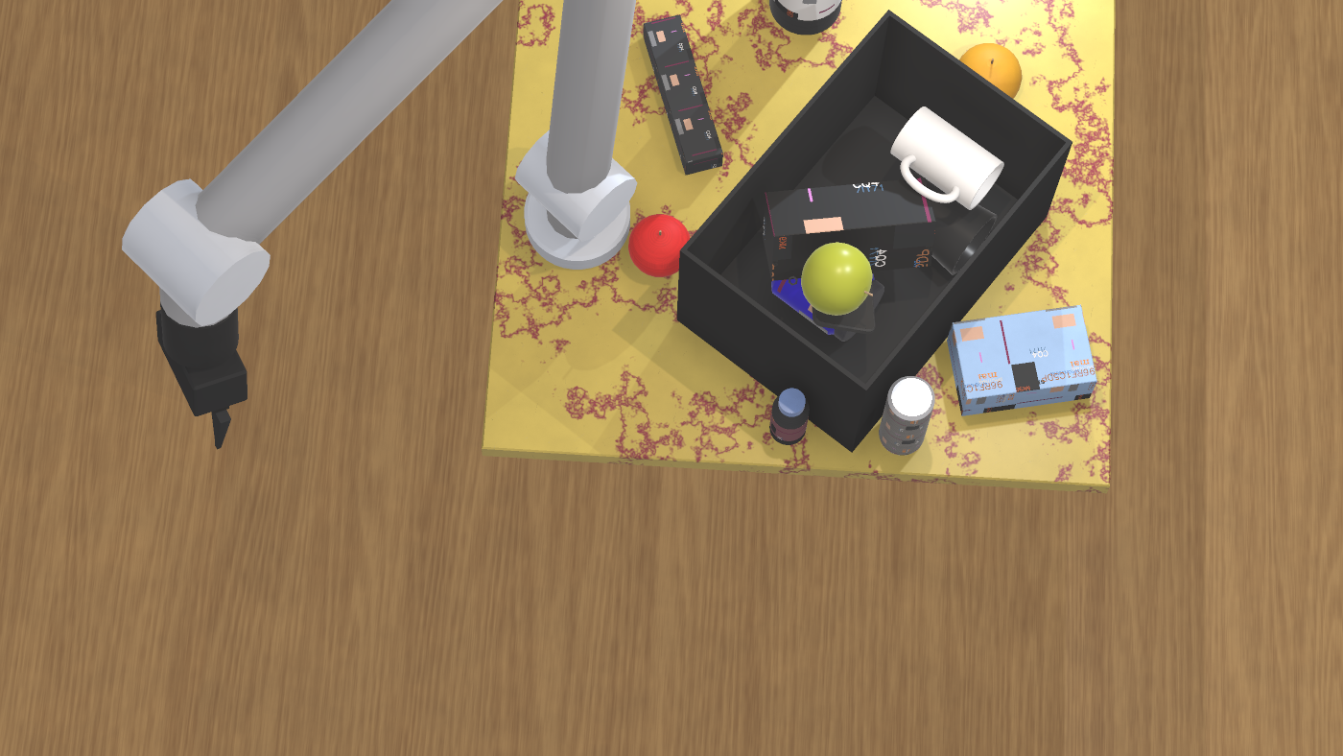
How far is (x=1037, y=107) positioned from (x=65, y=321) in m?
1.585

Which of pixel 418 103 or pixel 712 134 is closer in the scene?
pixel 712 134

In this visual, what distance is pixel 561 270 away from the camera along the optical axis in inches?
138.58

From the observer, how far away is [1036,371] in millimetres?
3420

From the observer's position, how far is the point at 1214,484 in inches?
171.47

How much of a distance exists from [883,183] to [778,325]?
0.239 metres

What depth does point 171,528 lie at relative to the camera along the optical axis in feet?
14.144

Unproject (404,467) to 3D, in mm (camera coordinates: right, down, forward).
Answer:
(-389, 131, 4346)

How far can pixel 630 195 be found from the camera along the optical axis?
135.38 inches

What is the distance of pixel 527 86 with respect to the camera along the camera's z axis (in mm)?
3598

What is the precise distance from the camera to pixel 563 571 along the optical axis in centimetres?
429.8

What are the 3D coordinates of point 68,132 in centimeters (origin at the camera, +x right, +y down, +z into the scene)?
(-91.2, -37.1, 451.4)

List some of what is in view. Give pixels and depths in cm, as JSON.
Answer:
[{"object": "mug", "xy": [945, 160], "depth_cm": 338.5}]

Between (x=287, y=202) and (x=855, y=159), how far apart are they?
0.966 m

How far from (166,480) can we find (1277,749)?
1.640 meters

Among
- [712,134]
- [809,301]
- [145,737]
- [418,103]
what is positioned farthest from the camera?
[418,103]

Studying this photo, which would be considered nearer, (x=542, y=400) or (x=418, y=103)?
(x=542, y=400)

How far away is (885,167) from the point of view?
356.6cm
